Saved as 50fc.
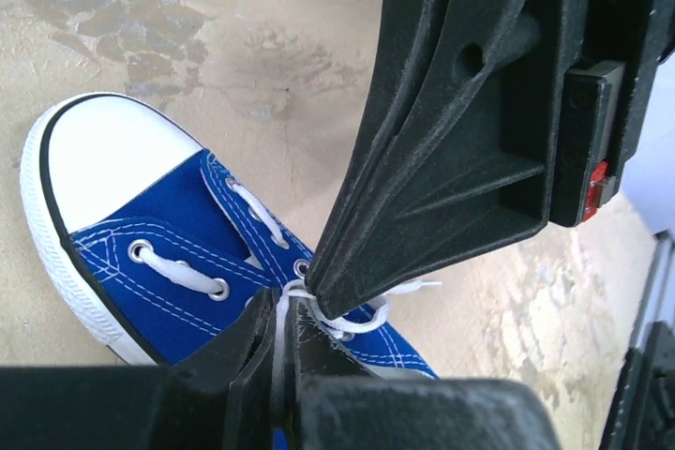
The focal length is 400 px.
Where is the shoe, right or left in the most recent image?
left
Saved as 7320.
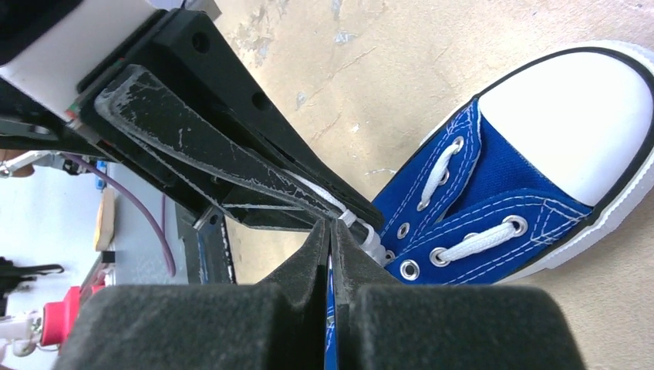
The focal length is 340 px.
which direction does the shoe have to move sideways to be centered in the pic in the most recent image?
left
